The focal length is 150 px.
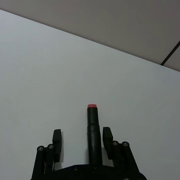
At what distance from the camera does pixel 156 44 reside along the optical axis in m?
0.242

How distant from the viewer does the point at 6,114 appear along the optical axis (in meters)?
0.192

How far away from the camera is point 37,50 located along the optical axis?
25.6 centimetres

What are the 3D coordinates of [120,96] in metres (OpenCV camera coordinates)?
(0.045, 0.010, 0.226)

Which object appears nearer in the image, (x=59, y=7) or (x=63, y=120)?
(x=63, y=120)

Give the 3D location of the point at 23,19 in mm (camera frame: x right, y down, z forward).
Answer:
(-136, -145, 293)

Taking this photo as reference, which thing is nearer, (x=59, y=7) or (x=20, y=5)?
(x=59, y=7)

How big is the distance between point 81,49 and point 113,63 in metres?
0.063

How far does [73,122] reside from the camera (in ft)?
0.647

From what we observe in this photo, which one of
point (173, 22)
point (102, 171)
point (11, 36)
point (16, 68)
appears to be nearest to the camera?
point (102, 171)

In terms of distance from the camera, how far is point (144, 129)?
0.670 ft

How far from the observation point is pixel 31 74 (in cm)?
22.9

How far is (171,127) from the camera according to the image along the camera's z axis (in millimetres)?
210

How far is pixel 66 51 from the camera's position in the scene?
0.262m

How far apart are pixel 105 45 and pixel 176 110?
0.161m

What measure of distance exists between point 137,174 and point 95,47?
0.215 metres

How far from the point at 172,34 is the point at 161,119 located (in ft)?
0.405
